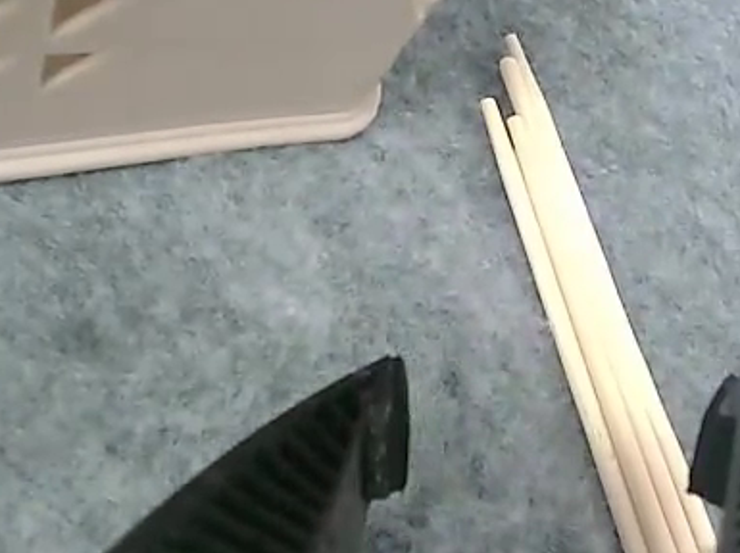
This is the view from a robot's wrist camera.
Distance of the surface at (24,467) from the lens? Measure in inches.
6.5 in

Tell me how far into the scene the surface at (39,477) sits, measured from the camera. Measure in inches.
6.5 in

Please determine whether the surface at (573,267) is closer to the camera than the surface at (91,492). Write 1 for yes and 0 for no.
0

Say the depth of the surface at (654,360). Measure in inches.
8.5 in

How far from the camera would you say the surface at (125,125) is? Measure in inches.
7.4 in

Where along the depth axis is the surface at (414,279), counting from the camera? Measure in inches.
8.0 in

